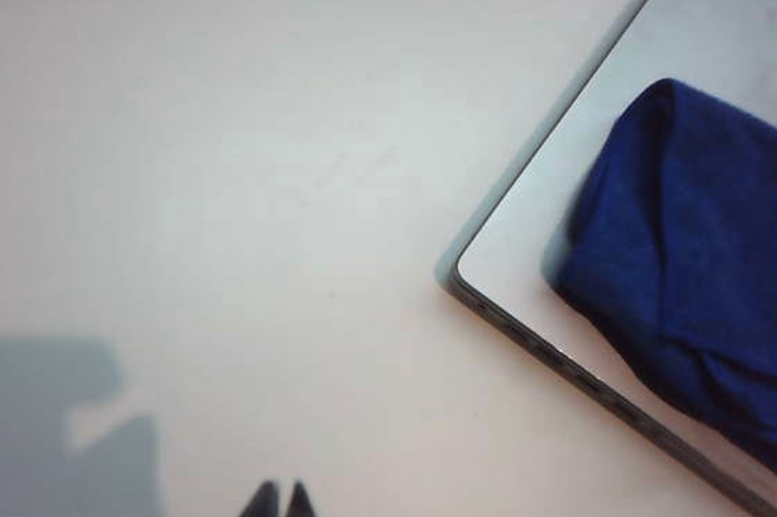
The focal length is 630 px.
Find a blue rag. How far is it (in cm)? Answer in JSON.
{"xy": [670, 268], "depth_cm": 27.9}
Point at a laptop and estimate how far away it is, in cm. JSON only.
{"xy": [704, 31], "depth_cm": 35.4}
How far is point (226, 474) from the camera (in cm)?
28.0
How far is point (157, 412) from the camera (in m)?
0.285
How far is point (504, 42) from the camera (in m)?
0.363
